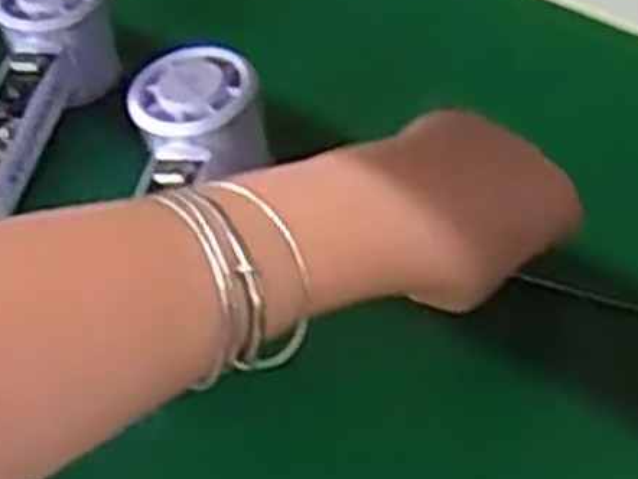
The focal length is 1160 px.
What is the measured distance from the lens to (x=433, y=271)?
1.313 feet

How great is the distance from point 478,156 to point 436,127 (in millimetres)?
20

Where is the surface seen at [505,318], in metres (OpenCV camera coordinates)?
(0.082, 0.035, 0.509)

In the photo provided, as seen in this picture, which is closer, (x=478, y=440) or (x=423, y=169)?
(x=423, y=169)

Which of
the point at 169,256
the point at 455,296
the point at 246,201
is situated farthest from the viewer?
the point at 455,296

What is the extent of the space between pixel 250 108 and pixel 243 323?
0.574ft

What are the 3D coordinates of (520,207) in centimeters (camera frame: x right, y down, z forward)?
(7.8, -1.2, 44.3)

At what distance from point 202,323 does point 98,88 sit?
0.985 ft

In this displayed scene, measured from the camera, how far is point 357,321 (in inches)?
19.78

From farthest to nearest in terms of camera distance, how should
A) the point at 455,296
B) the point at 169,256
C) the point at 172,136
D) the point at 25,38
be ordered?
1. the point at 25,38
2. the point at 172,136
3. the point at 455,296
4. the point at 169,256

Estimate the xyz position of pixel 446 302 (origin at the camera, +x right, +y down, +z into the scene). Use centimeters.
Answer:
(4.8, 2.3, 43.3)

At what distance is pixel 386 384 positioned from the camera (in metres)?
0.522

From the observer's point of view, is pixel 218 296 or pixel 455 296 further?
pixel 455 296

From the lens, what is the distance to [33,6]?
58.9 cm

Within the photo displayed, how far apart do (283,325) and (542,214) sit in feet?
0.392

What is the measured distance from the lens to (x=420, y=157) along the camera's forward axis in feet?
1.414

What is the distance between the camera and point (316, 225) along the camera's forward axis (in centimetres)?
38.9

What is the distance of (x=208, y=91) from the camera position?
1.713ft

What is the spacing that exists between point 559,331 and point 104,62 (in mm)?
280

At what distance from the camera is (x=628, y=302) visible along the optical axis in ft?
1.628

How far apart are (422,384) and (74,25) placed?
0.836ft

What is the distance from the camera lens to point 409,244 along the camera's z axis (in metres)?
0.392

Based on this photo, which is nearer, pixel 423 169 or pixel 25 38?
pixel 423 169
